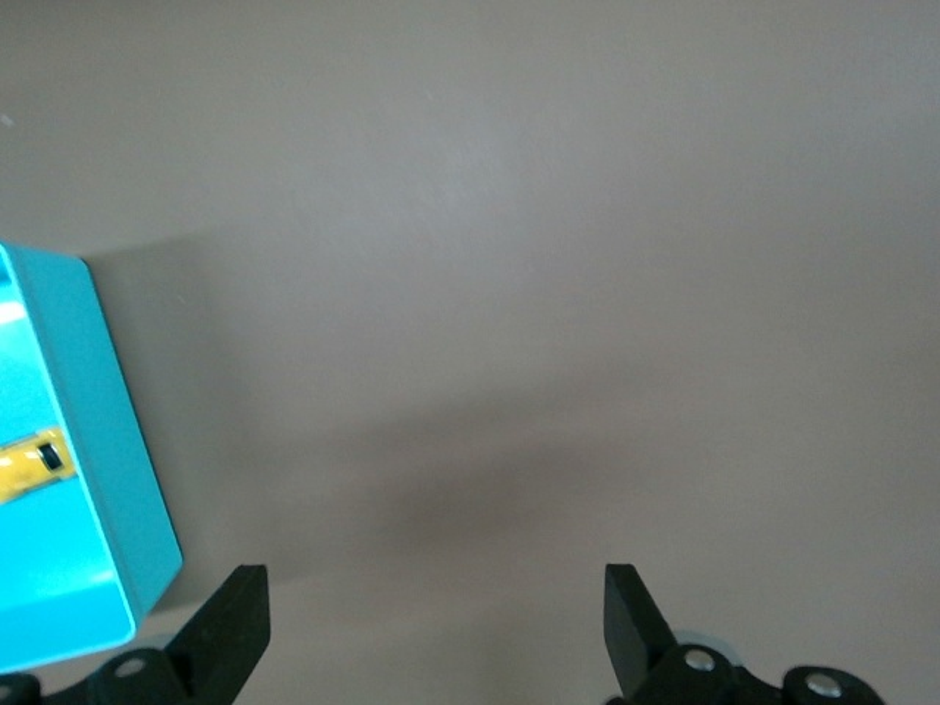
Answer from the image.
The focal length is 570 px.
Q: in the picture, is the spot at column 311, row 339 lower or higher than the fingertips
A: Higher.
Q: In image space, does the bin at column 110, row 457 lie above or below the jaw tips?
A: Above.
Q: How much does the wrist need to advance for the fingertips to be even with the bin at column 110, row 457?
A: Approximately 29.4 centimetres.
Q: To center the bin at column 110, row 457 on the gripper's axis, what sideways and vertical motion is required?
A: 28.7 centimetres to the left, 4.4 centimetres down.
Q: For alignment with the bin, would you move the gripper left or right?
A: Left.
